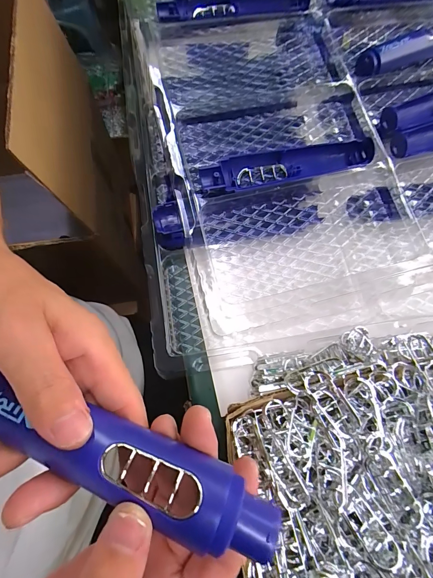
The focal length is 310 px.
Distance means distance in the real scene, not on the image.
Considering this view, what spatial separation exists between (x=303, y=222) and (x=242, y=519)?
257 mm

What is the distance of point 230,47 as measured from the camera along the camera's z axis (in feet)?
1.178

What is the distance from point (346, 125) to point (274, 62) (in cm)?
11.0

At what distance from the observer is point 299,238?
0.314 meters

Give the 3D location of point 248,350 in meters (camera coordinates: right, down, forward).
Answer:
(0.030, 0.058, 0.298)

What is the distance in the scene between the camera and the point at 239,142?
1.101 feet

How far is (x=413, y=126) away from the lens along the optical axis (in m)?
0.326

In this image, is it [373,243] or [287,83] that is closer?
[373,243]

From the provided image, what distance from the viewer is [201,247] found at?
0.320 meters

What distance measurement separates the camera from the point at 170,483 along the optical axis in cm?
15.0

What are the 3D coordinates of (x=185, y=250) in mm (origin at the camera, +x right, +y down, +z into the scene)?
(-32, -40, 324)

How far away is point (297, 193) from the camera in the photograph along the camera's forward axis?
32.0 centimetres

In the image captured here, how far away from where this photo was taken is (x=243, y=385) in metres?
0.295

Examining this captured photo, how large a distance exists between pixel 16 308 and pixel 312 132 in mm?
330

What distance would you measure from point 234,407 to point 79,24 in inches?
56.91

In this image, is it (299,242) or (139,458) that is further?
(299,242)

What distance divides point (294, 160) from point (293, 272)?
11.6cm

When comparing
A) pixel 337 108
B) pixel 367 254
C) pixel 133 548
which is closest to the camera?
pixel 133 548

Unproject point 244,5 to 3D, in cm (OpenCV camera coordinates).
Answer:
(3.1, -31.4, 34.8)

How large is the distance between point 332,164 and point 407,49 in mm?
166

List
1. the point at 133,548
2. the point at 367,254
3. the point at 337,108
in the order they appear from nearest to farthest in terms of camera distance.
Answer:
the point at 133,548
the point at 367,254
the point at 337,108

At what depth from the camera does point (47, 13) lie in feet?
1.608
